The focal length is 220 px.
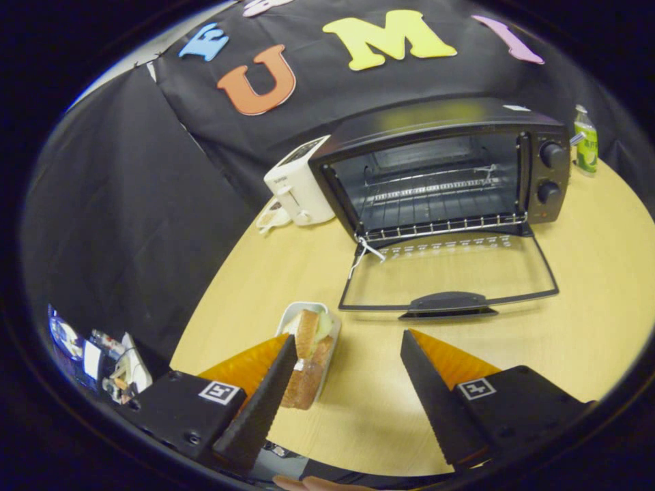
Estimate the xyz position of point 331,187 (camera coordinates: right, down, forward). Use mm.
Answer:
(5, -87, 286)

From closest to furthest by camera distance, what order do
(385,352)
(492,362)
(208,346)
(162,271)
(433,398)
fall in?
(433,398) → (492,362) → (385,352) → (208,346) → (162,271)

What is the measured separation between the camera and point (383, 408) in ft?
0.574

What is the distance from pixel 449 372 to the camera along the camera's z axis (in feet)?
0.255

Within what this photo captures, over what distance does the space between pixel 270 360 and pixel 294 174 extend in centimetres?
36.8

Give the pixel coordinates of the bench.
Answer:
(587, 273)

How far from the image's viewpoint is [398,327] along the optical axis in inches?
9.67

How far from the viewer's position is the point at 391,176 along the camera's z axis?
0.437 m

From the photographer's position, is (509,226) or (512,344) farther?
(509,226)

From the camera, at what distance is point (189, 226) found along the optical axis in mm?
756

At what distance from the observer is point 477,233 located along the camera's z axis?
28.2cm

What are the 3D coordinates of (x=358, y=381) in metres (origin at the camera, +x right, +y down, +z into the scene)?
(0.032, 0.183, 0.214)

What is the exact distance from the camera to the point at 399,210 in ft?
1.160

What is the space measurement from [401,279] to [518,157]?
245 mm

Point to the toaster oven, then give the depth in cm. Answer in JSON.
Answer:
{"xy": [445, 170], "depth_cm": 38.1}

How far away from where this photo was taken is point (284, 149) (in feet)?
2.359

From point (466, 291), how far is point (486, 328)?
0.062 m

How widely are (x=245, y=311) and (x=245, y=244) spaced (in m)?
0.252

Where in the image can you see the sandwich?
(310, 354)

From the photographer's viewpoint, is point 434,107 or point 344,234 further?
point 344,234
